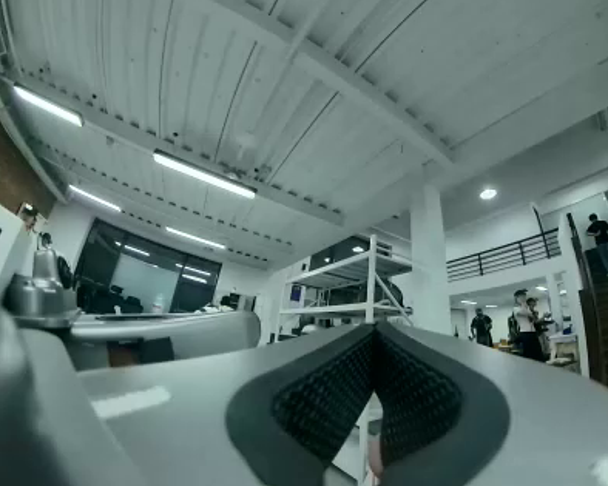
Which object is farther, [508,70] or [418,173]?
[418,173]

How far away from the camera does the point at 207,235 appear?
213.29 inches

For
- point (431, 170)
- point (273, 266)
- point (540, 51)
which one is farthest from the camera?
point (273, 266)

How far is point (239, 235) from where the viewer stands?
201.71 inches

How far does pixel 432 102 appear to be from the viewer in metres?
1.453

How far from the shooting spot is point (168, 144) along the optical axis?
2686 mm

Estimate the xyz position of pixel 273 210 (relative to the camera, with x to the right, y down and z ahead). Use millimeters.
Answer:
(-493, -515, 3866)

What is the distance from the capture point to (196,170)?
8.064ft

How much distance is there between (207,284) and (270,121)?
518.4 cm

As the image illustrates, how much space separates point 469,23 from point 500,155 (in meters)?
1.131

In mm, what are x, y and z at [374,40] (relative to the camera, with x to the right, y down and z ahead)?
(376, -1337, 1161)

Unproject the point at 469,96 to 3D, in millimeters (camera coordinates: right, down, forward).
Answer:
(1236, -1154, 1282)

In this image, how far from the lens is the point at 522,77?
0.945 metres

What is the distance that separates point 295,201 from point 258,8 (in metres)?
2.341

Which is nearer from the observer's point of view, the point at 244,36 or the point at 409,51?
the point at 409,51

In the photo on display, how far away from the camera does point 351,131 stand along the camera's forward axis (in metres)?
2.006

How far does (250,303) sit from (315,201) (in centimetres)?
366.1

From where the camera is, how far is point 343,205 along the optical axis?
130.05 inches

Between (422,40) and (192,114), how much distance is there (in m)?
2.216

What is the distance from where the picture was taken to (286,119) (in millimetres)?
2026

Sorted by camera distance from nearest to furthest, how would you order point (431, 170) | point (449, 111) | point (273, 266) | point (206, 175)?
point (449, 111), point (431, 170), point (206, 175), point (273, 266)

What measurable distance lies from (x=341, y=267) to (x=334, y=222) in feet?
3.990

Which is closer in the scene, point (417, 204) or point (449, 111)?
point (449, 111)
